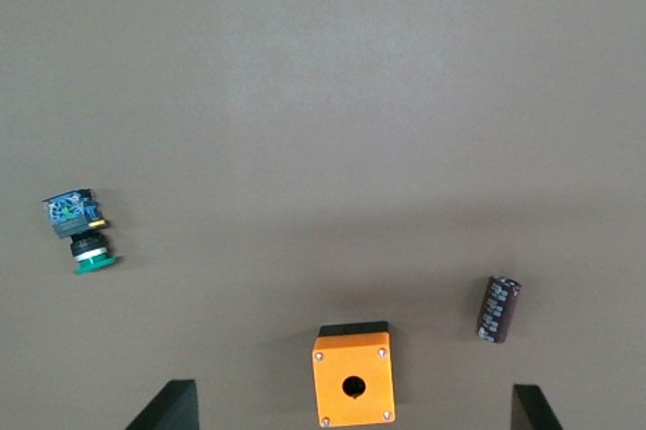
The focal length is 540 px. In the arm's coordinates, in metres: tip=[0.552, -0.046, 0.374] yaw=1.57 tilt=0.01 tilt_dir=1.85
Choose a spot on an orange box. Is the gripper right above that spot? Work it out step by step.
Orange box: pixel (353, 353)
Spot straight below the gripper: (376, 219)
Error right in the image ≈ -0.023 m
Error up in the image ≈ -0.116 m
Image right, in the arm's axes = (cos(yaw), sin(yaw)) = (cos(1.57), sin(1.57)) = (0.001, 1.000)
Image up, in the arm's axes = (-sin(yaw), cos(yaw)) = (-1.000, 0.001)
Move = error right * image right + error up * image up = -0.023 * (0.001, 1.000) + (-0.116) * (-1.000, 0.001) = (0.116, -0.023) m
Goal = tip + move = (0.552, -0.046) + (0.116, -0.023) = (0.668, -0.069) m
Distance to move = sqrt(0.116^2 + (-0.023)^2) = 0.118 m
Lined up (within 0.02 m)? 0.118 >= 0.02, so no
